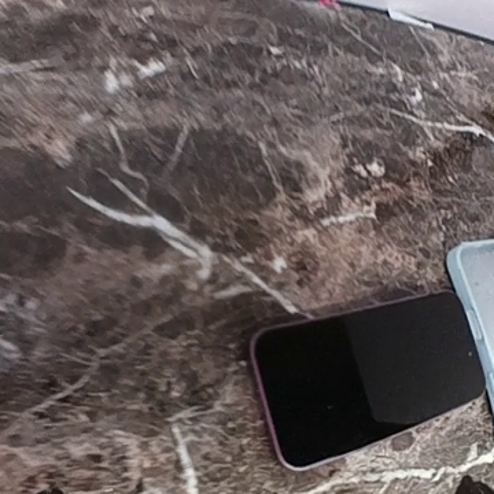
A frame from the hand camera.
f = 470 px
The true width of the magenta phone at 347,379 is 7.0 cm.
